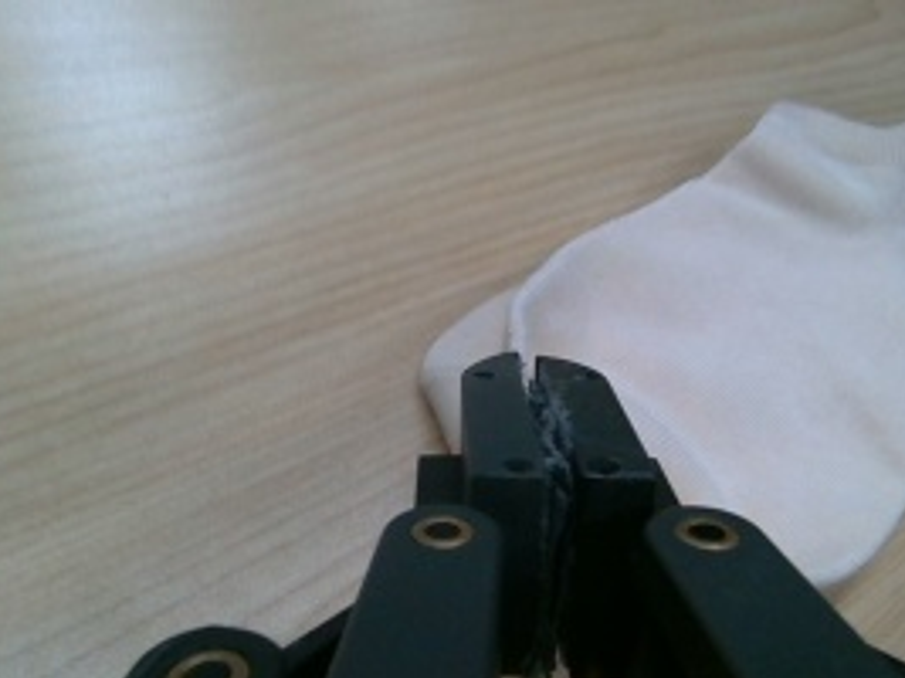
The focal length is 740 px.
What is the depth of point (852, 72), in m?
0.274
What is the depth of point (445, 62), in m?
0.214
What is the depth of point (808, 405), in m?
0.152
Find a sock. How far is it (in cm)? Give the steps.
Location: (805, 313)
Opposite edges: (656, 201), (882, 539)
Apparent size = √((882 - 656)² + (539 - 201)²) = 407 px
Real size ≈ 8.8 cm
Depth = focal length × real size / apparent size = 740 × 8.8 / 407 = 16.0 cm
